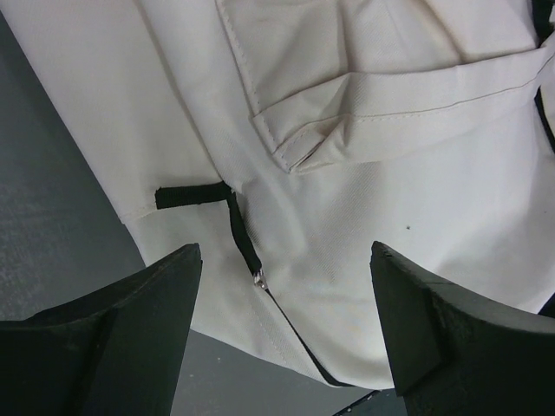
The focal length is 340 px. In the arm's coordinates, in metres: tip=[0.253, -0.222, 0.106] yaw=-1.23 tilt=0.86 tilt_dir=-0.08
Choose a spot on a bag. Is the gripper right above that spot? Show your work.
Bag: pixel (416, 199)
Where the gripper would land: (250, 235)
Error right in the image ≈ 0.087 m
Error up in the image ≈ 0.019 m
Image right, in the arm's axes = (cos(yaw), sin(yaw)) = (cos(-1.23), sin(-1.23)) = (0.334, -0.942)
Image up, in the arm's axes = (-sin(yaw), cos(yaw)) = (0.942, 0.334)
Move = error right · image right + error up · image up = 0.087 · (0.334, -0.942) + 0.019 · (0.942, 0.334) = (0.047, -0.076) m
Goal = tip + move = (0.253, -0.222) + (0.047, -0.076) = (0.300, -0.298) m
Length of the move = √(0.047² + (-0.076)²) = 0.089 m
Lined up (within 0.02 m)? 0.089 ≥ 0.02, so no
